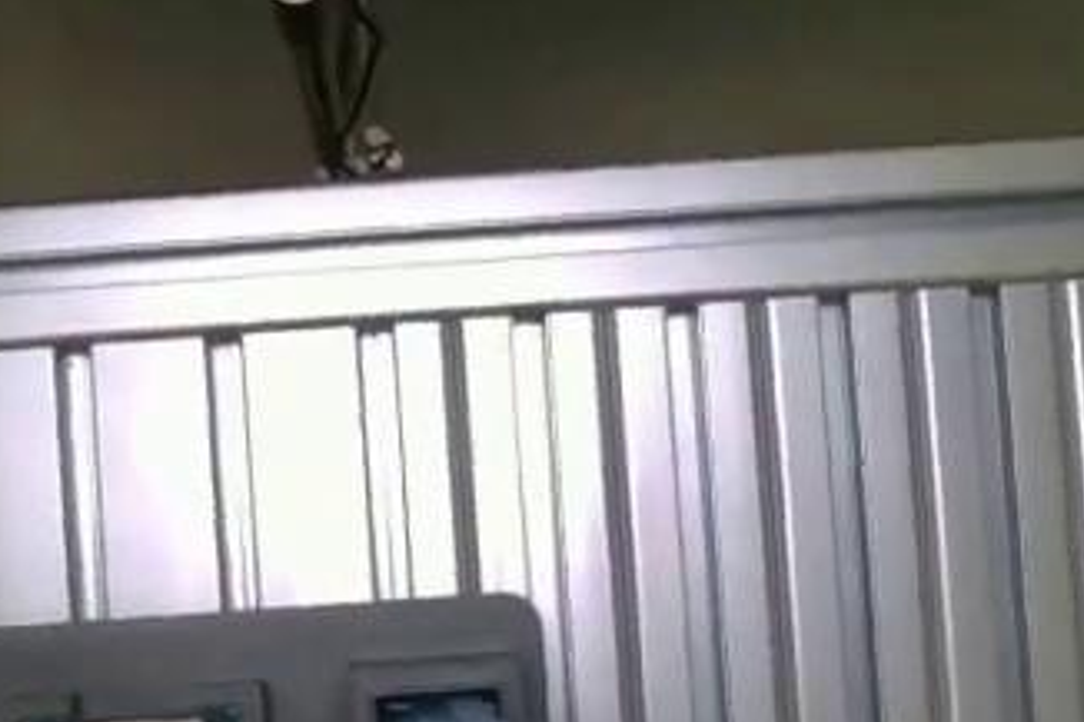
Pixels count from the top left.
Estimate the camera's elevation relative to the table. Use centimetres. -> Approx. 33.7 cm
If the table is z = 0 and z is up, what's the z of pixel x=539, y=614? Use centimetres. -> Approx. 0.0 cm
